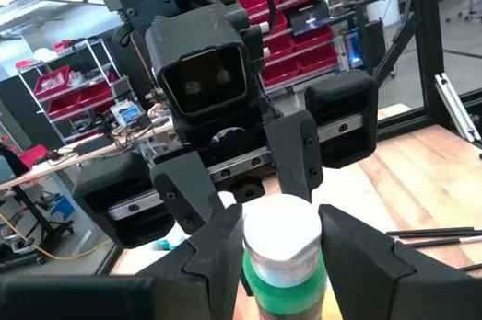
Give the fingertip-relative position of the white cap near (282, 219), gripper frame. left 0.1 centimeters / up 0.4 centimeters / back 0.6 centimeters
